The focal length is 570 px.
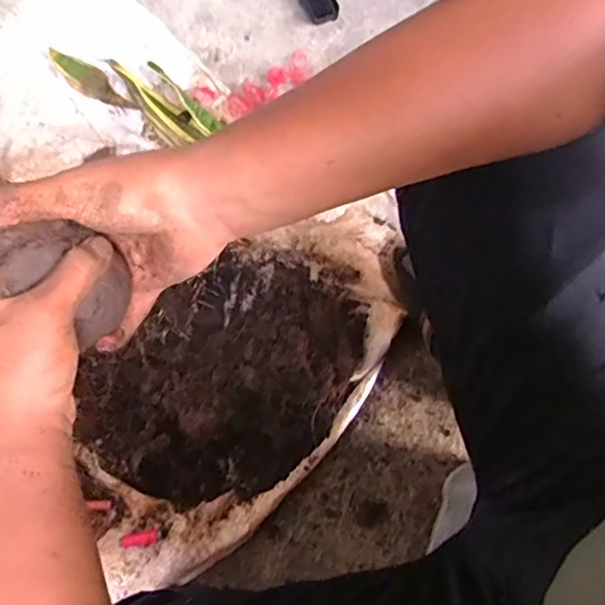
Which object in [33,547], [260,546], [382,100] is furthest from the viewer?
[260,546]

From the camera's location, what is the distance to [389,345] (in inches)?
31.44

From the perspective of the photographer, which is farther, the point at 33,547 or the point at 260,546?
the point at 260,546

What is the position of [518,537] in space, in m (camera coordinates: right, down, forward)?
(0.182, 0.199, 0.485)

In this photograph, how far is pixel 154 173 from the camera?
1.023 feet

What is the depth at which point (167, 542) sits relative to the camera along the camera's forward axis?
2.389ft

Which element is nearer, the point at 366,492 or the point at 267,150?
the point at 267,150

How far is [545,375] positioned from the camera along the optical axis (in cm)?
44.7

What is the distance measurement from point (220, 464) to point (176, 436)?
0.072 metres

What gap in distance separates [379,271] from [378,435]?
0.233 m

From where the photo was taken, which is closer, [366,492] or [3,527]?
[3,527]

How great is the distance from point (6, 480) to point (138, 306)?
0.443 ft

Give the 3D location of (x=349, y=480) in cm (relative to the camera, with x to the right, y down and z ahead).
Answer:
(6.5, 24.6, 78.7)

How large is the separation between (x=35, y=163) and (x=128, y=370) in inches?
14.83

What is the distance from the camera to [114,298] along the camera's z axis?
0.351 metres

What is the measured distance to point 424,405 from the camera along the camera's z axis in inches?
31.77

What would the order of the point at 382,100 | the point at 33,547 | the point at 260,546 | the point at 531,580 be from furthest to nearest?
1. the point at 260,546
2. the point at 531,580
3. the point at 382,100
4. the point at 33,547

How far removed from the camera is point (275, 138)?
12.31 inches

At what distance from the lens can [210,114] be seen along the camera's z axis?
2.968ft

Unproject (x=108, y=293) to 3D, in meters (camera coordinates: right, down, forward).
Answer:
(-0.118, -0.005, 0.345)

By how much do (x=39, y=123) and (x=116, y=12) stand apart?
0.738 ft

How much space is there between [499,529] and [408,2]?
2.733ft

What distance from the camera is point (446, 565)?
19.25 inches
